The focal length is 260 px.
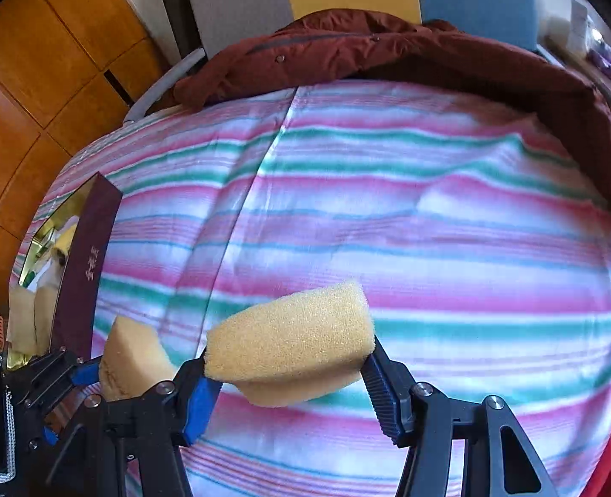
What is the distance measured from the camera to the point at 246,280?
7.22 inches

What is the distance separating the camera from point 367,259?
17.3 cm

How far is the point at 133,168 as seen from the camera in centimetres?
32.6

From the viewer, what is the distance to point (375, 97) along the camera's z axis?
258 mm

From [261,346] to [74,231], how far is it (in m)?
0.282

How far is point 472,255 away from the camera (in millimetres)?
159

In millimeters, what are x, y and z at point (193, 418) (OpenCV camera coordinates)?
(-35, 53, 64)

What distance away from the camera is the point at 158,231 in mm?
235

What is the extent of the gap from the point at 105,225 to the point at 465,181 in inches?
15.40

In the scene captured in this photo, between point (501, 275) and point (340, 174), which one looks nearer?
point (501, 275)

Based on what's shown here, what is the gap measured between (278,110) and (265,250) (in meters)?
0.192

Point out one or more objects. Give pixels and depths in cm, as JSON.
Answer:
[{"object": "paler yellow sponge", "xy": [290, 344], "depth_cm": 8.9}, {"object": "dark maroon box", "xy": [86, 272], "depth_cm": 21.4}]

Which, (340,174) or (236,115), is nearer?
(340,174)

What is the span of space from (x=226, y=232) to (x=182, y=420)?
163mm

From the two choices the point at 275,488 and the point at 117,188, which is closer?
the point at 275,488

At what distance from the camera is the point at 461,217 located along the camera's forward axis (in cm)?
17.3

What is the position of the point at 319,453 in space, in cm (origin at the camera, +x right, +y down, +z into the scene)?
(1.0, 12.0, 12.0)

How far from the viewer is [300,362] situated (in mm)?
85
